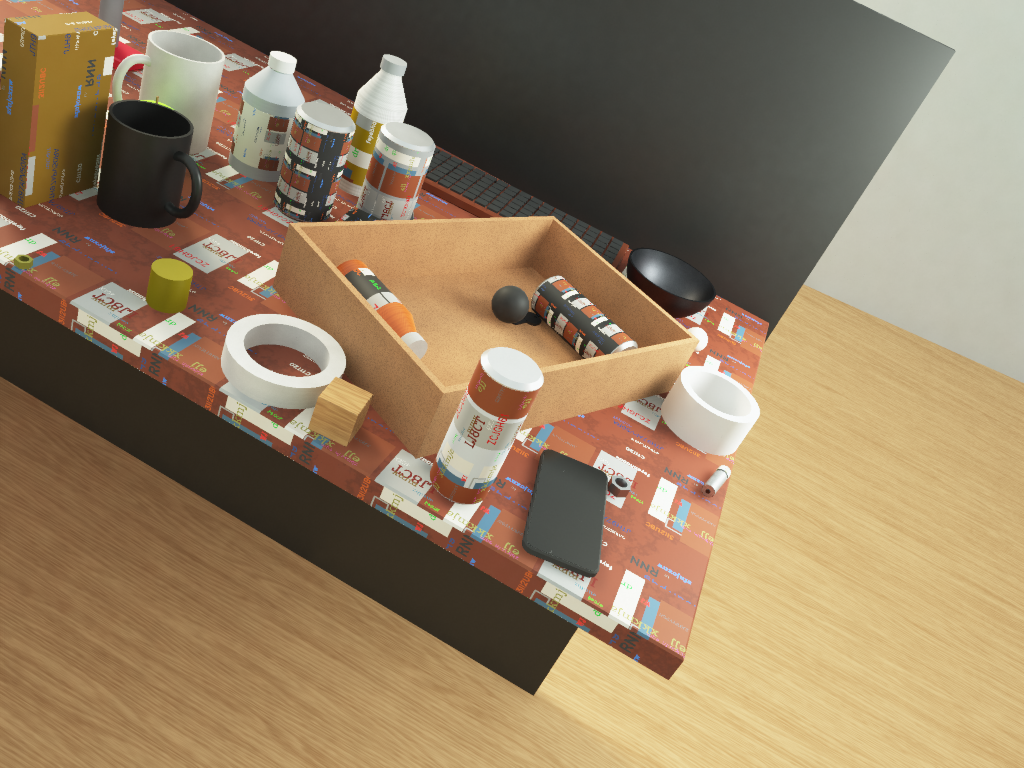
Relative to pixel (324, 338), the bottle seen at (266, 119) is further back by 201 millimetres.
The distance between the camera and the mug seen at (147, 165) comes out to 855 millimetres.
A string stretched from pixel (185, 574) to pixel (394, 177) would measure 1063 millimetres.
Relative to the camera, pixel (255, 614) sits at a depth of 1723 millimetres.
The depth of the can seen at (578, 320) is 993 millimetres.
